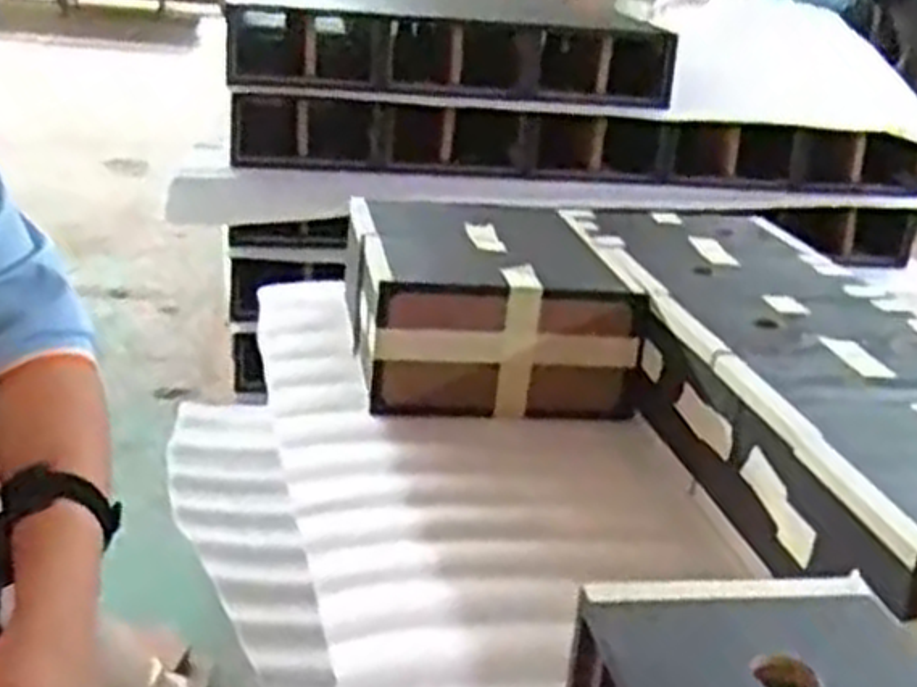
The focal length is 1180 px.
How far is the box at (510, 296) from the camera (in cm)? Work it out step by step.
Edges: (347, 308), (638, 308)
True size ≈ 26.0 cm
Size in pixels = 638 − 347 = 291 px
Distance from the camera = focal length × true size ÷ size in pixels = 1180 × 26.0 ÷ 291 = 105.4 cm
